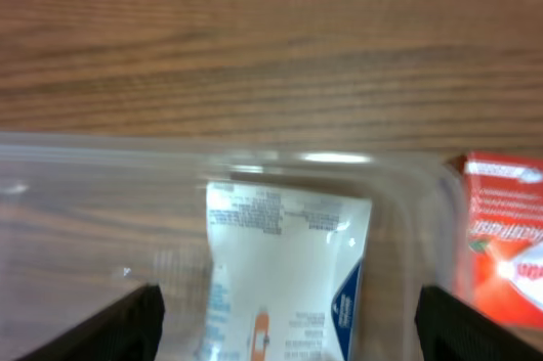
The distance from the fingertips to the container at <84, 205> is 17 centimeters.
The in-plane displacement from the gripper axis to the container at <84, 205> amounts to 13 centimeters left and 3 centimeters down.
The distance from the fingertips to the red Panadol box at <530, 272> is 14 centimeters.
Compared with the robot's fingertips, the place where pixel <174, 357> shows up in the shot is lower.
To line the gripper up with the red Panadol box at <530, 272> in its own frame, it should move 12 centimeters right and 4 centimeters down.
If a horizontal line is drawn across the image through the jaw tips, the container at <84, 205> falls above it.
